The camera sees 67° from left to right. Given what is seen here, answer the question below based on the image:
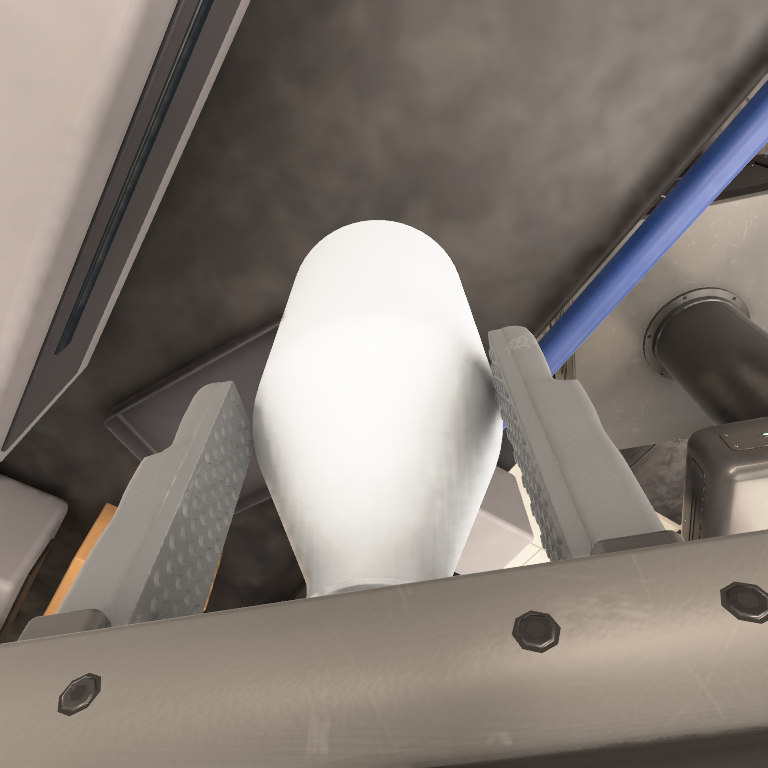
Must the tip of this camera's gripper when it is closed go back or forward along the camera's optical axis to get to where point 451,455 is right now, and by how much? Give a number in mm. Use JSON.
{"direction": "back", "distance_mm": 28}

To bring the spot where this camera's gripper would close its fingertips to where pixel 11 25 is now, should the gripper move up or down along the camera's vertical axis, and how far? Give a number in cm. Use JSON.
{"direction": "up", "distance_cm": 14.4}

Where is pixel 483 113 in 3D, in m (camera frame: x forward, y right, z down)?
(0.440, 0.076, -0.205)

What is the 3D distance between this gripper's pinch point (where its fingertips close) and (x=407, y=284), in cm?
3.4

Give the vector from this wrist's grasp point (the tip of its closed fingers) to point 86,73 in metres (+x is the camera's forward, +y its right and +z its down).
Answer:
(0.085, -0.118, -0.129)

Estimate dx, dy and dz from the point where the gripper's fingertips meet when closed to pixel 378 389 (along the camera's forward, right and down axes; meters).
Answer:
(-0.025, 0.004, 0.000)

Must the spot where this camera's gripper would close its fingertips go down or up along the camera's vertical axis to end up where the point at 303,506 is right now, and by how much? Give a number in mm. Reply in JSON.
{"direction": "down", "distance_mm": 25}

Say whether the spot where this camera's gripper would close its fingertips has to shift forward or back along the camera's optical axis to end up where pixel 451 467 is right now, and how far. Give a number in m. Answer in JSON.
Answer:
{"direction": "back", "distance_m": 0.029}

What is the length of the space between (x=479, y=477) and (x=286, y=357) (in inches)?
2.21

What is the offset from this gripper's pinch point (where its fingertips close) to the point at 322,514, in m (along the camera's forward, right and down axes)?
(-0.039, -0.008, 0.025)

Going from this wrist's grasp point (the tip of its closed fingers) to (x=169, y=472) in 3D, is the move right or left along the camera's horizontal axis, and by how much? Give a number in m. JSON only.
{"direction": "left", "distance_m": 0.040}

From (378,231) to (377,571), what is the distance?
0.138 meters

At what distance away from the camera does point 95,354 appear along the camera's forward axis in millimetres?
542

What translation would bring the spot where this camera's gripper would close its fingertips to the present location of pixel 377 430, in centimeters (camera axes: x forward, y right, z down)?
(-3.1, 0.3, 0.9)

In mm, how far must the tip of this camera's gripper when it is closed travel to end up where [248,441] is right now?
35

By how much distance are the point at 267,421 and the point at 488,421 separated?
0.055 m

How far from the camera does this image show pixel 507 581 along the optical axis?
6.5cm

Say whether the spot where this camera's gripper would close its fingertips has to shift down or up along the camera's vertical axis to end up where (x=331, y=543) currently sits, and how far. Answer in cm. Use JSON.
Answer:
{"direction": "down", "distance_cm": 3.0}

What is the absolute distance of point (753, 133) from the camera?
41.2 centimetres

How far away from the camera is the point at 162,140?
1.144 ft
